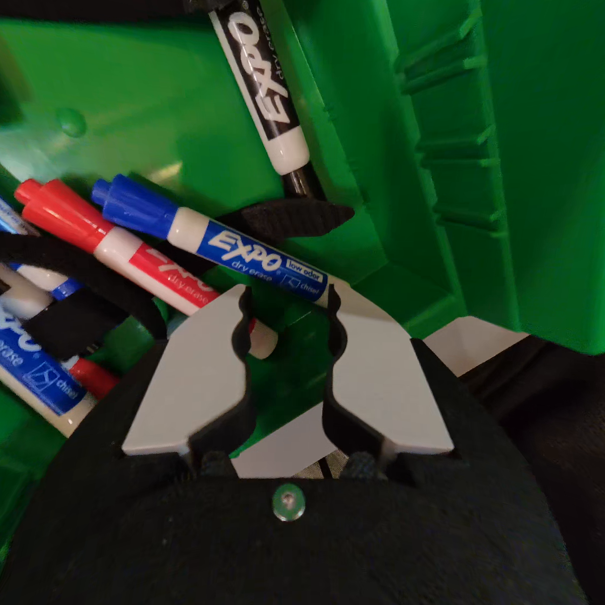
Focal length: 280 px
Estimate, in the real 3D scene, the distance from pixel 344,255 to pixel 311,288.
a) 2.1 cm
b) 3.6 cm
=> b) 3.6 cm
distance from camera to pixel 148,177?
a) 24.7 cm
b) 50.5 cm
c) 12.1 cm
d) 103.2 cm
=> c) 12.1 cm
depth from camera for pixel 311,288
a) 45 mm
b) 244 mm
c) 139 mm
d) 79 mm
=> c) 139 mm
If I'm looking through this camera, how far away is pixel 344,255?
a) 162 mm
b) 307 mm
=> a) 162 mm
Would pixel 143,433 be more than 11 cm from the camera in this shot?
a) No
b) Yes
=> a) No
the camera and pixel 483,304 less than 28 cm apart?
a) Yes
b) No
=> a) Yes
